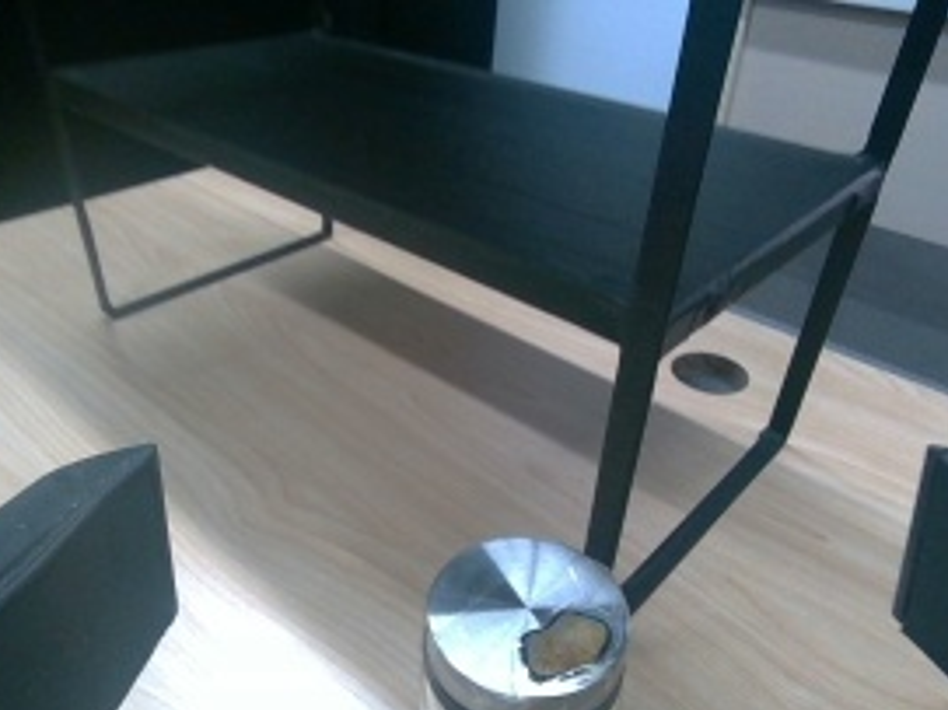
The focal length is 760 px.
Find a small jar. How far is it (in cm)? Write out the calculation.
Position in the image: (529, 613)
Edges: (428, 689), (617, 689)
Span in pixels = 617 - 428 = 189 px
Actual span ≈ 5.8 cm
Distance from the camera = focal length * actual span / span in pixels = 760 * 5.8 / 189 = 23.3 cm
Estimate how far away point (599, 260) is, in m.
0.293
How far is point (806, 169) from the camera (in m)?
0.385
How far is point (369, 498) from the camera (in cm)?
46.8
